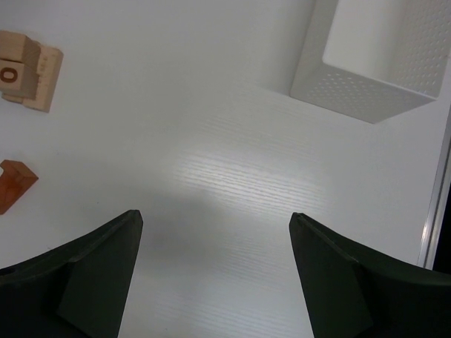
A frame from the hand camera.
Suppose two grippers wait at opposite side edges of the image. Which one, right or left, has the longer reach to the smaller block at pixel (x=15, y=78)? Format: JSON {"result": "right"}
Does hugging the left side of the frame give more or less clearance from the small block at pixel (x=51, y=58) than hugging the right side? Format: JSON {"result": "less"}
